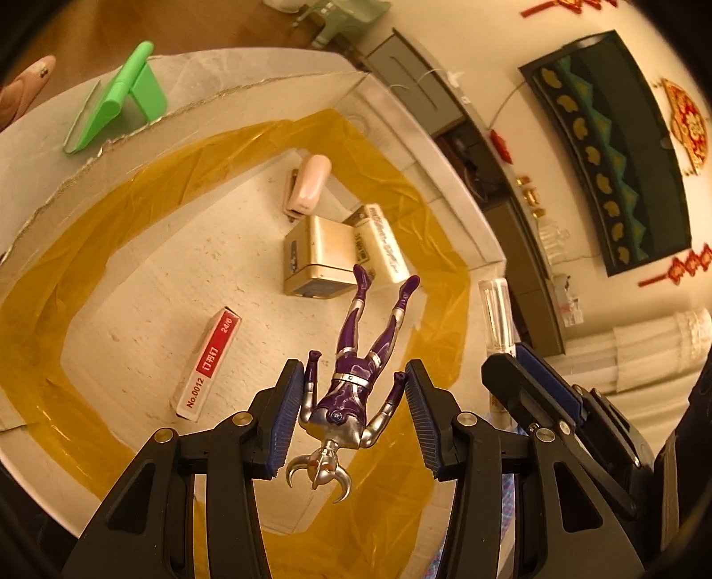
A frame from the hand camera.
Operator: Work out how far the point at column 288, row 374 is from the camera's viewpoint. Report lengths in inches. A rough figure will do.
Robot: 4 in
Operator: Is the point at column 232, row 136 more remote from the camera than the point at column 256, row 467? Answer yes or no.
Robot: Yes
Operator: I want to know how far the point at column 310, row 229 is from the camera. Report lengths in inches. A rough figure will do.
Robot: 8 in
